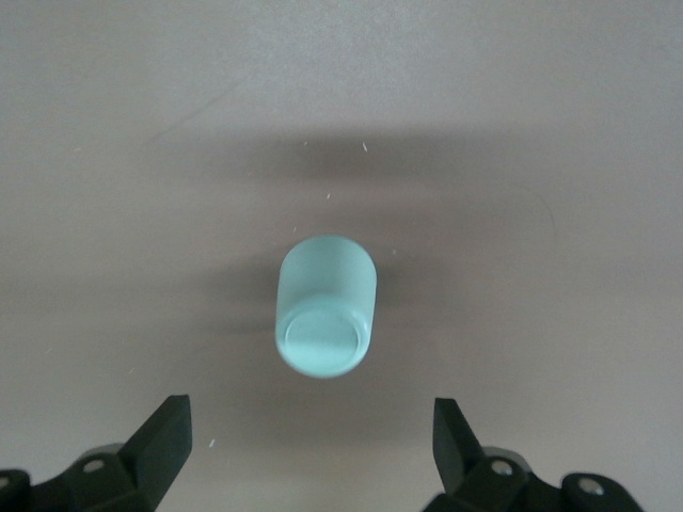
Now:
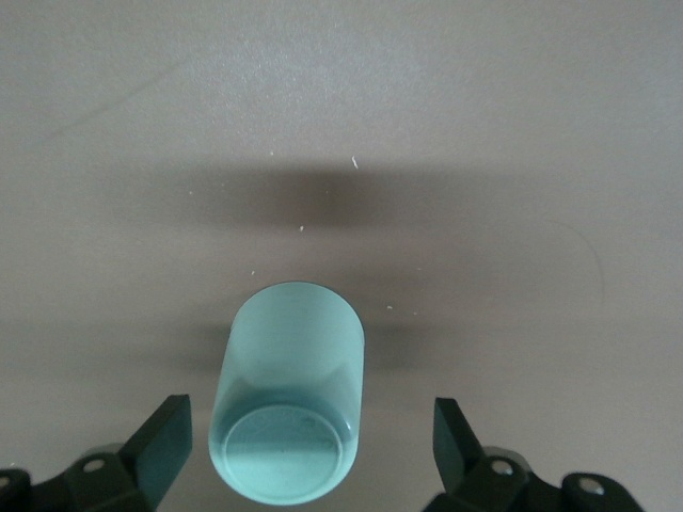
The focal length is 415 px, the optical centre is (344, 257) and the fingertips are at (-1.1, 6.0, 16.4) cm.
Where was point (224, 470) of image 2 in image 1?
[286, 352]
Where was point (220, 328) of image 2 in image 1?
[271, 271]
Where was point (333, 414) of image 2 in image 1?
[354, 316]
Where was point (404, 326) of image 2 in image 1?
[407, 268]
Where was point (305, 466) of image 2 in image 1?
[337, 350]
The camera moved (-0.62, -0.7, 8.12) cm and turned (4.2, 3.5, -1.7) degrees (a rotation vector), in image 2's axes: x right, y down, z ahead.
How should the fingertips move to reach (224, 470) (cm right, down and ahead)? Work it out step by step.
Match in image 1: (286, 352)
Lens distortion: small
With the camera's turn undone = (286, 352) rotated by (-4.2, -3.5, 1.7) degrees = (255, 384)
Disparity in y = 384 - 470 = -86 px
Pixels from centre = 384 - 257 = 127 px
Depth = (focal length * move down - pixels from centre * move ahead) / disparity = (415 * (-0.7) - 127 * 8.12) / (-86) = (-290.5 - 1031.24) / (-86) = -1321.74 / (-86) = 15.4 cm
Right of the camera: about -4.5 cm
Down from the camera: about 8.1 cm
Offset = (right, down, depth) - fingertips = (-4.5, 8.1, 15.4) - (-1.1, 6.0, 16.4) = (-3.4, 2.1, -1.0) cm
Would closing now pinch that exact spot? no
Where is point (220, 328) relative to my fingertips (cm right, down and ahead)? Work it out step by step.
Match in image 1: (271, 271)
Lens distortion: small
With the camera's turn undone = (271, 271) rotated by (-4.2, -3.5, 1.7) degrees = (243, 299)
Disparity in y = 299 - 328 = -29 px
Pixels from centre = 299 - 257 = 42 px
Depth = (focal length * move down - pixels from centre * move ahead) / disparity = (415 * (-0.7) - 42 * 8.12) / (-29) = (-290.5 - 341.04) / (-29) = -631.54 / (-29) = 21.8 cm
Right of the camera = (x - centre x) * depth / focal length = (220 - 344) * 21.8 / 415 = -6.5 cm
Down from the camera = (y - centre y) * depth / focal length = (328 - 257) * 21.8 / 415 = 3.7 cm
Offset = (right, down, depth) - fingertips = (-6.5, 3.7, 21.8) - (-1.1, 6.0, 16.4) = (-5.4, -2.3, 5.4) cm
Would closing now pinch that exact spot? no
